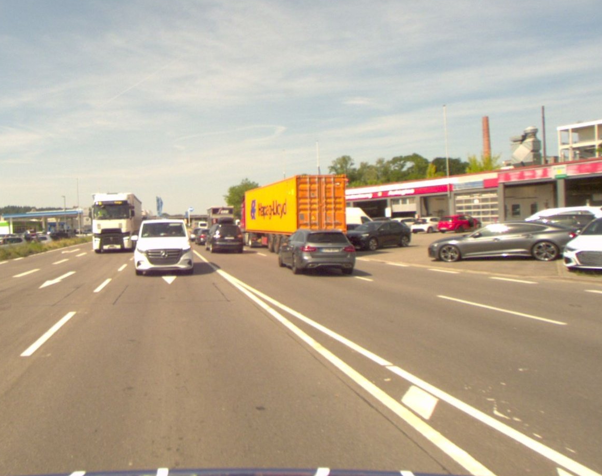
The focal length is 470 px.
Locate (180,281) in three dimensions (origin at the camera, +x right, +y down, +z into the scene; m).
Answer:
(-3.77, 1.33, 14.18)

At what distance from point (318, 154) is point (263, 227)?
124 feet

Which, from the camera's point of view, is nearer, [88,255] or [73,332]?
[73,332]

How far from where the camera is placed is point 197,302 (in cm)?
1024

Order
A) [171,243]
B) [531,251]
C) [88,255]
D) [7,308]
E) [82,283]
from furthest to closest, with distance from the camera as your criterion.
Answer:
[88,255]
[531,251]
[171,243]
[82,283]
[7,308]

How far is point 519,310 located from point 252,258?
15.1m

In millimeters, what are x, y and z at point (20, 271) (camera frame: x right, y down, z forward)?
(-11854, 1441, 17848)

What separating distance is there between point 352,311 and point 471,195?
5005cm

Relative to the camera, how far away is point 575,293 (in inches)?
536

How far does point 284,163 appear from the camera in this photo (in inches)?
2855

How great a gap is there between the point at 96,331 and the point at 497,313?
7466 millimetres

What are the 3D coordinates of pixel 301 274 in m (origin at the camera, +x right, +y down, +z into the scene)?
(-0.17, 1.08, 14.77)

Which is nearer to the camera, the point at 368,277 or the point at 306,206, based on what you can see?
the point at 368,277

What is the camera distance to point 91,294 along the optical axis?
11200 millimetres

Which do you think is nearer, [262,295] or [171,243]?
[262,295]

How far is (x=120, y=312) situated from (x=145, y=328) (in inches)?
67.9

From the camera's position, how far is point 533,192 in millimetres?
52413

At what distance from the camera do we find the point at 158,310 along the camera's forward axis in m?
9.09

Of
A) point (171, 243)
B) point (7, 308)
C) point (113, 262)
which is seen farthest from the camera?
point (113, 262)

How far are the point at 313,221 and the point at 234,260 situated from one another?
408cm

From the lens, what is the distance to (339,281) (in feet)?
49.3

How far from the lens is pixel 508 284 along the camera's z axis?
50.3 feet

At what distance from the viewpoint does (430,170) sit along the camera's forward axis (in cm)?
7973
